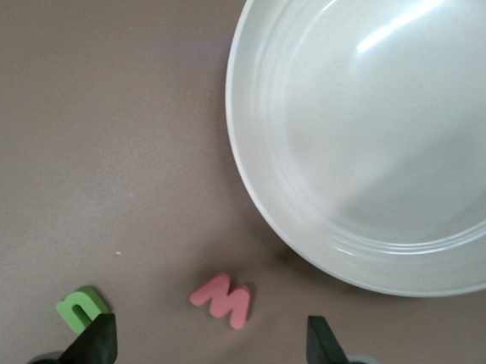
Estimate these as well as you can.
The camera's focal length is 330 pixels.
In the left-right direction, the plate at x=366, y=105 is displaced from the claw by 8.1 cm right.
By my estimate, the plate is 17.4 cm from the camera.
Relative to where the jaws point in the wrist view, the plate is 11.1 cm up.
